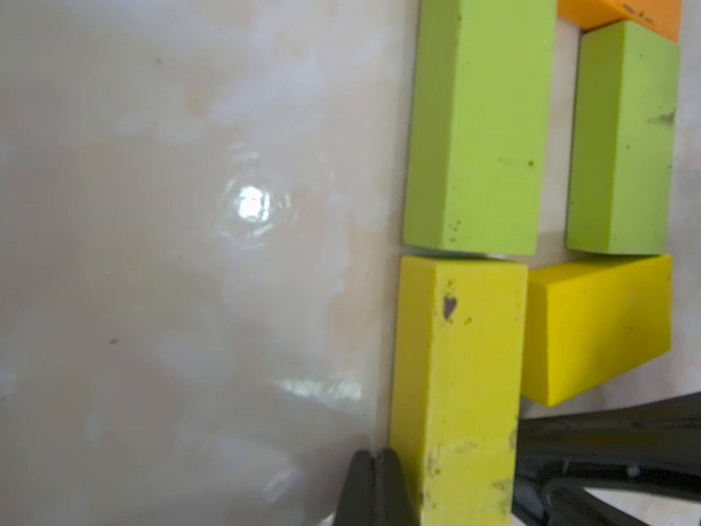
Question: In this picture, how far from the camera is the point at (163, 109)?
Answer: 7.4cm

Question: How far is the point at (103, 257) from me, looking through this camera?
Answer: 7.3cm

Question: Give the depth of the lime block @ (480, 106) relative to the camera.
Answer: 8.6cm

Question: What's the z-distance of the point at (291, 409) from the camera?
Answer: 9.1cm

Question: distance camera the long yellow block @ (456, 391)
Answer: 9.0cm

